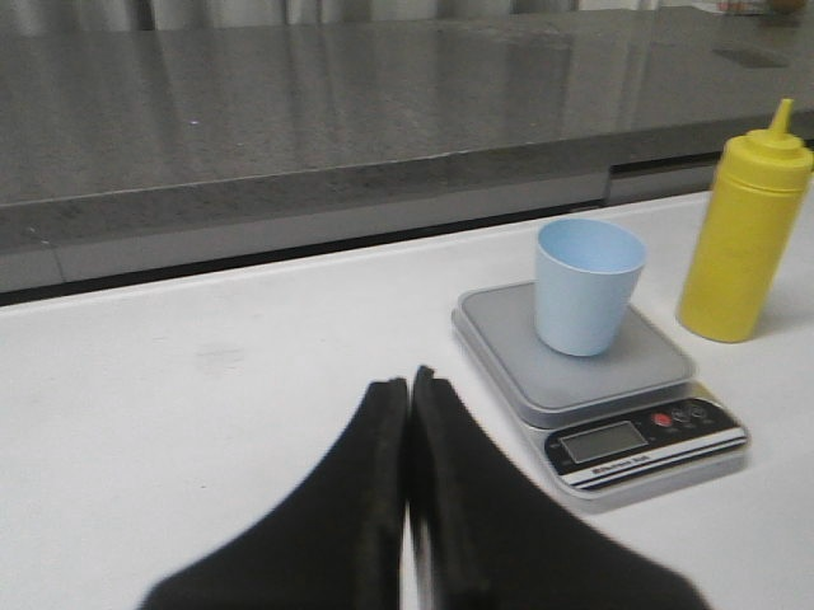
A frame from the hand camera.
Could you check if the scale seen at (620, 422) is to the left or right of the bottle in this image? left
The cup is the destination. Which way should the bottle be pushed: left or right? left
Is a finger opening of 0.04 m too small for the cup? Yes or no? yes
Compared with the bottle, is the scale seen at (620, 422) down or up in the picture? down
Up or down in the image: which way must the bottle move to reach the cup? down
